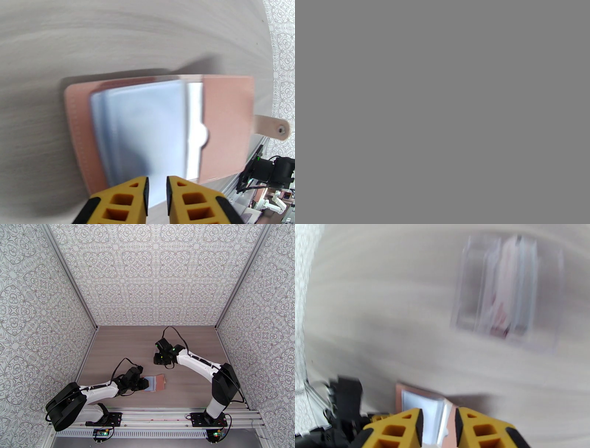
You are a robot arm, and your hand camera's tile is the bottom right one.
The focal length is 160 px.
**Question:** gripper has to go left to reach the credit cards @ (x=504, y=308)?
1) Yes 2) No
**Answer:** 2)

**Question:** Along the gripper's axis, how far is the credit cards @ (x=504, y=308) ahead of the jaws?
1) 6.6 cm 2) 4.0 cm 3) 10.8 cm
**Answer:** 1)

